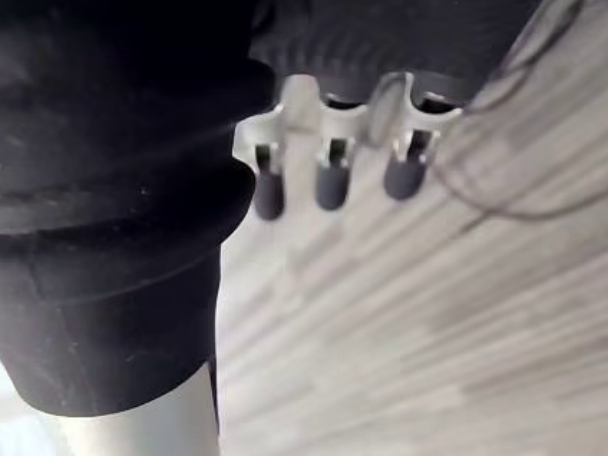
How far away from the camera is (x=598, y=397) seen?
1.706 feet

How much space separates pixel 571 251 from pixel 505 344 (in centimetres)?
15.5

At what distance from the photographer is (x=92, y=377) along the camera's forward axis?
2.22 inches

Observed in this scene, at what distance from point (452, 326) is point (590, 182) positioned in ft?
0.883

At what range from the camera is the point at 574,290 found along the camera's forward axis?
53.9cm

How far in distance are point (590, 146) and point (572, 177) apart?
38mm

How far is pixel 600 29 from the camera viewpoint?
0.513m

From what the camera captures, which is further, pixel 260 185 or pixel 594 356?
pixel 594 356

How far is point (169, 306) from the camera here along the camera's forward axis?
59mm

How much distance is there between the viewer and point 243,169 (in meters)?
0.068

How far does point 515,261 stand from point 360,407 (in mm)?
407

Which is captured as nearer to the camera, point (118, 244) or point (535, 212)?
point (118, 244)

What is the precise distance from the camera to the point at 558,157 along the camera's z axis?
1.802ft

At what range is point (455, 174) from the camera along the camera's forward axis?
64.8 centimetres

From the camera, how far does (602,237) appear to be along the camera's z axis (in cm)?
51.7

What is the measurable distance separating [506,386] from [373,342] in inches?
9.29

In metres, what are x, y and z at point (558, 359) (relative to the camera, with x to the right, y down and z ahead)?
(0.328, 0.170, 0.552)

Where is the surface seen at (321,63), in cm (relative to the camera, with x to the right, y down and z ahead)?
(0.4, -3.5, 9.5)

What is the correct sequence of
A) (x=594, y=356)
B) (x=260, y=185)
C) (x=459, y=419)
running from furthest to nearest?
1. (x=459, y=419)
2. (x=594, y=356)
3. (x=260, y=185)

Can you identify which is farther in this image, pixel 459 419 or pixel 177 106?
pixel 459 419

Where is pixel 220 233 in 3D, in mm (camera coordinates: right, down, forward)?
(-12, 1, 63)

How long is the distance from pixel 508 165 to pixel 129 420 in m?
0.623

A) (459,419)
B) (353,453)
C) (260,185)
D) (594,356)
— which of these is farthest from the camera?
(353,453)
